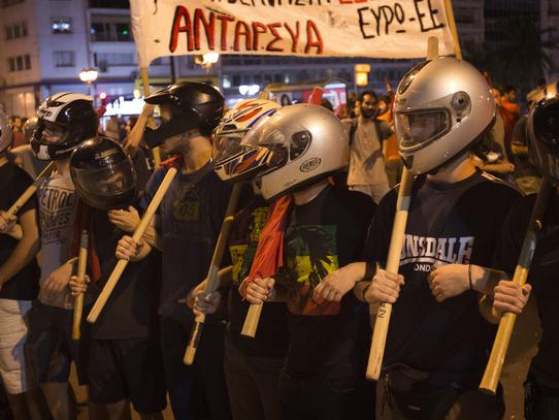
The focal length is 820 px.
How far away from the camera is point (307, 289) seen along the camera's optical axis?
12.1ft

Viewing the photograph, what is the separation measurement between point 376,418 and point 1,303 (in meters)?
3.12

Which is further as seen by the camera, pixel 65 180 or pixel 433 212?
pixel 65 180

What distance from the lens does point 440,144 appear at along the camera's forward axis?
10.8 feet

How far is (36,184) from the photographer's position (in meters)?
5.53

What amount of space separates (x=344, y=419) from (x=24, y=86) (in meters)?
70.2

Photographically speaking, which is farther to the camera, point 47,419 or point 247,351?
point 47,419

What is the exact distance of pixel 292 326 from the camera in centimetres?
378

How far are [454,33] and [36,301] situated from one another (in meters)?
3.34

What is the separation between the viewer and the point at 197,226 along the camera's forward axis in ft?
14.6

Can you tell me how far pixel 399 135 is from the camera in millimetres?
3491

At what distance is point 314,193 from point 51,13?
227 feet

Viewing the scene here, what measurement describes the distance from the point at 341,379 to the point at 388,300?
64 centimetres

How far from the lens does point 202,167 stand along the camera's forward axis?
4548 millimetres

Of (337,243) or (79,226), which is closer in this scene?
(337,243)

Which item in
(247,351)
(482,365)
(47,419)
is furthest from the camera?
(47,419)

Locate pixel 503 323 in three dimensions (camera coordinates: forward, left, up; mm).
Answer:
(2861, -787, -398)

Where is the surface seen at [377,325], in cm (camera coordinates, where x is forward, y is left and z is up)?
(317, -38, -45)

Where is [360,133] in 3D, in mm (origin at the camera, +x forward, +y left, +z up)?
(11435, -1136, 1071)

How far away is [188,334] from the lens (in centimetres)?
460

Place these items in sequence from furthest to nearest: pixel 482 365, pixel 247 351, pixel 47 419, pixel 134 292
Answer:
pixel 47 419
pixel 134 292
pixel 247 351
pixel 482 365

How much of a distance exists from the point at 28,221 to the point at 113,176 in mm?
1143

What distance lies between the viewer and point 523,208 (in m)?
3.12
